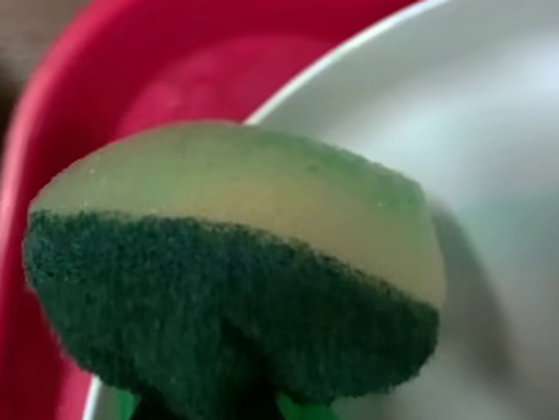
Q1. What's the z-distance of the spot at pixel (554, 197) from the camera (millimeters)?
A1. Approx. 118 mm.

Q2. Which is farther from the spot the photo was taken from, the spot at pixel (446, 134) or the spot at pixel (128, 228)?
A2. The spot at pixel (446, 134).

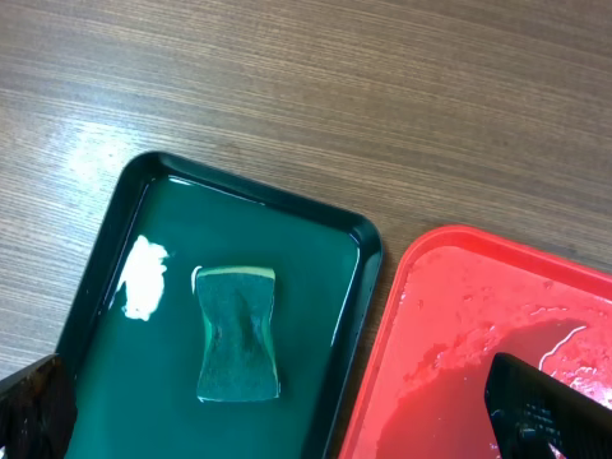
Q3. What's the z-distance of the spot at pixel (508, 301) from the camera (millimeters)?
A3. Approx. 326 mm.

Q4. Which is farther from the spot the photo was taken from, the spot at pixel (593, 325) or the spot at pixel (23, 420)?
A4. The spot at pixel (593, 325).

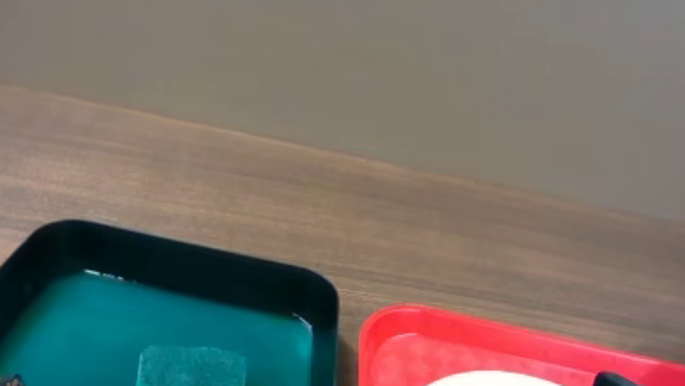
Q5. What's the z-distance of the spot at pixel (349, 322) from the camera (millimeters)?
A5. Approx. 380 mm.

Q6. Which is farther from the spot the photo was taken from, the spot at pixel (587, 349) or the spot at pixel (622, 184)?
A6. The spot at pixel (622, 184).

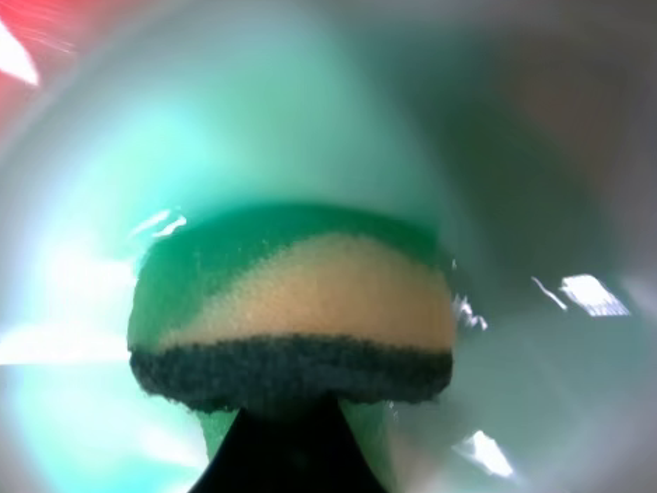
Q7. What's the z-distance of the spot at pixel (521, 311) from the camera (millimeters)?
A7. Approx. 102 mm.

